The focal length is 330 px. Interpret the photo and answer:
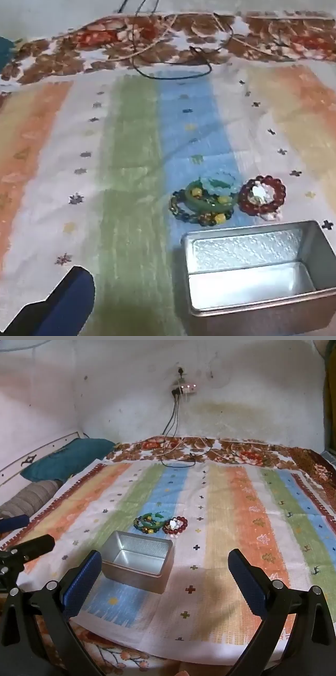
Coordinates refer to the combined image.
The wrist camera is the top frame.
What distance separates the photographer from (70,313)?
0.095 m

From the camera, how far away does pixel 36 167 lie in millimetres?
533

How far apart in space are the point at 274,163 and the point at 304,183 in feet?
0.201

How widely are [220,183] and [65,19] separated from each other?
88.9 cm

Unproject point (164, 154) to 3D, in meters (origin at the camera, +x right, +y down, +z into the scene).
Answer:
(-0.006, -0.021, 0.535)

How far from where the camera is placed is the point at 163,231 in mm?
404

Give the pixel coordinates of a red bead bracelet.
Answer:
(262, 196)

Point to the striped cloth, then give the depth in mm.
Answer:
(8,200), 468 mm

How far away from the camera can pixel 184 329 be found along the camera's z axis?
29.2 cm

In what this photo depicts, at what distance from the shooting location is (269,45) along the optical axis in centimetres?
91.8

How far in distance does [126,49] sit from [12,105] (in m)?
0.376

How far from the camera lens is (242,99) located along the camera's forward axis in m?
0.677

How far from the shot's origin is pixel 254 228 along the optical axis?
12.24 inches

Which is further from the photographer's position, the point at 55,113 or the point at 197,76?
the point at 197,76

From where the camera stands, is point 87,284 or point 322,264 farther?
point 322,264

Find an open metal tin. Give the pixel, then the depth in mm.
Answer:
(262, 290), 318 mm

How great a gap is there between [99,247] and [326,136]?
427 mm

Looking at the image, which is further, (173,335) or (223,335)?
(173,335)

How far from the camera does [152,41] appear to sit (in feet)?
3.199

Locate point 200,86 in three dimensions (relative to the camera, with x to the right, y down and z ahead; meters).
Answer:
(0.070, -0.188, 0.740)
